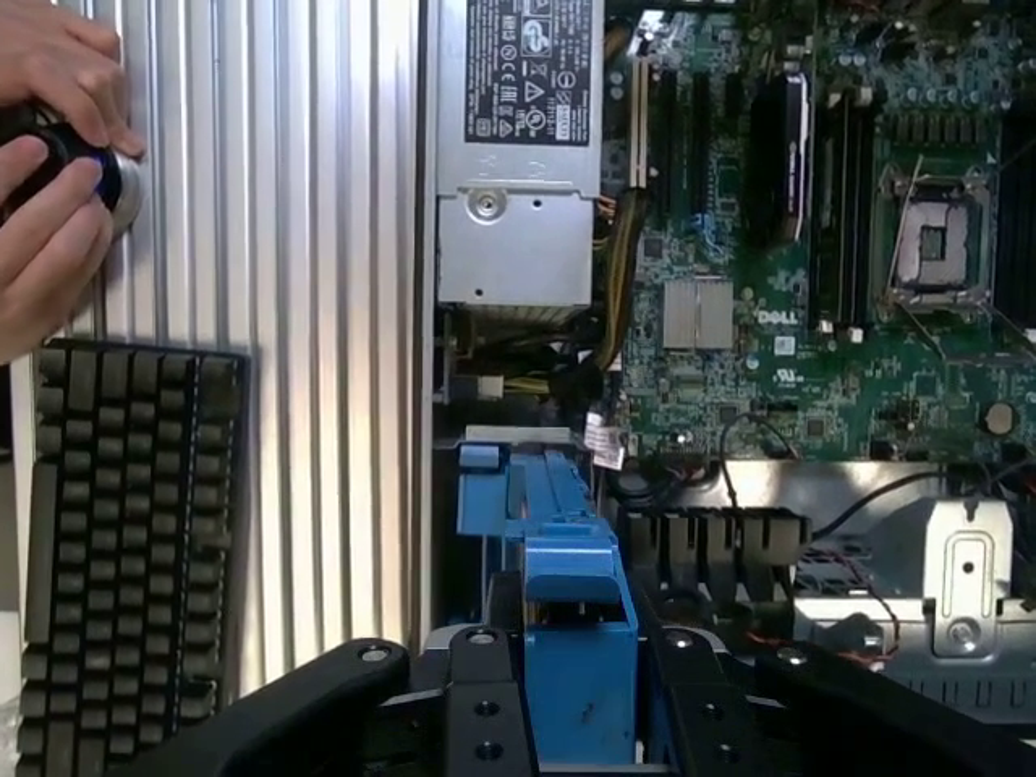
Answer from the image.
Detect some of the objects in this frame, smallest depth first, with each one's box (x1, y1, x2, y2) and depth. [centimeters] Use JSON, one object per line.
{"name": "silver power supply", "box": [437, 0, 604, 324], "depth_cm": 25.5}
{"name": "black keyboard", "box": [16, 340, 248, 777], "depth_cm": 39.1}
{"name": "green motherboard", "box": [615, 10, 1036, 461], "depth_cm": 41.4}

